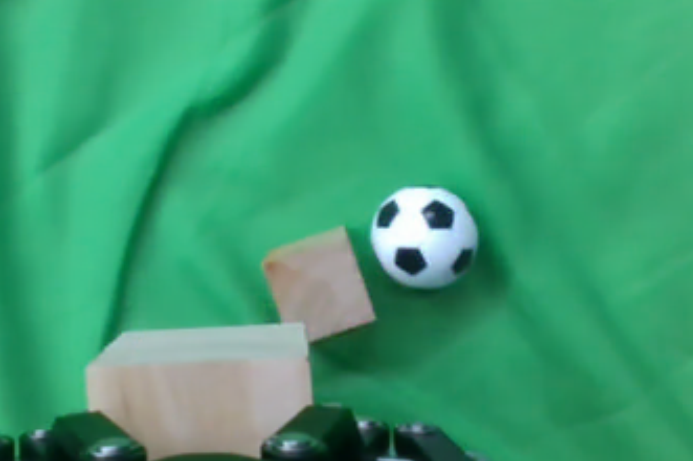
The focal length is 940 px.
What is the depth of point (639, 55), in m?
0.329
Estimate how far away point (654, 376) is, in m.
0.326
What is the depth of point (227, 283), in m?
0.345
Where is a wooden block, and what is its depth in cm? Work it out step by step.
Location: (313, 275)
Opposite edges: (301, 242), (334, 335)
Apparent size = √((334 − 301)² + (335 − 242)²) = 99 px
Real size ≈ 3.5 cm
Depth = focal length × real size ÷ apparent size = 940 × 3.5 ÷ 99 = 33.2 cm
